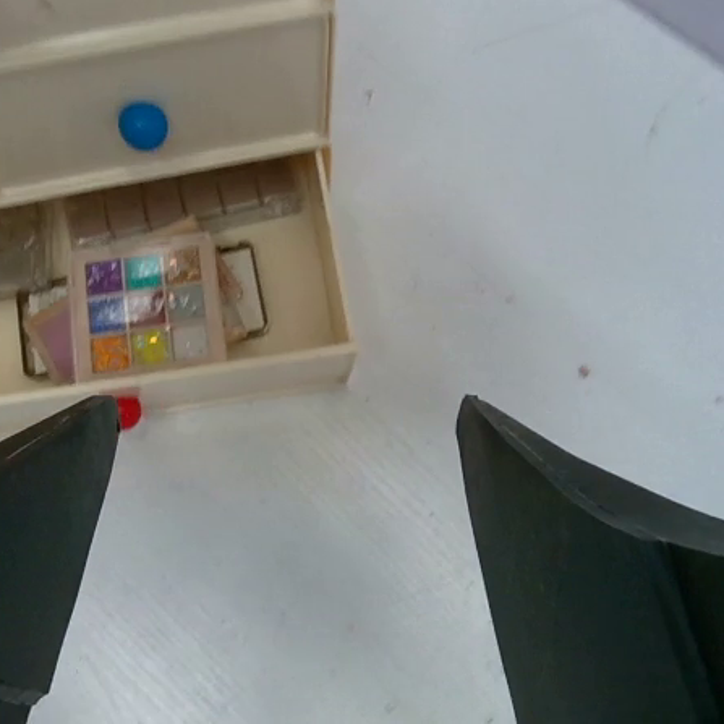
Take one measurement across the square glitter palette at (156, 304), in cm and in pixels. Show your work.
Real span ≈ 7.1 cm
Edges: (71, 313), (219, 298)
Apparent span = √((219 − 71)² + (313 − 298)²) = 149 px
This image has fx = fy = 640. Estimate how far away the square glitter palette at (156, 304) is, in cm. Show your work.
Depth = focal length × real span / apparent span = 640 × 7.1 / 149 = 30.5 cm
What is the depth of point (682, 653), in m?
0.062
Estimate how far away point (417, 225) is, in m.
0.364
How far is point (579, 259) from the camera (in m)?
0.356
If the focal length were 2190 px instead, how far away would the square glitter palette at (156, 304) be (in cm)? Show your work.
Depth = focal length × real span / apparent span = 2190 × 7.1 / 149 = 104.4 cm
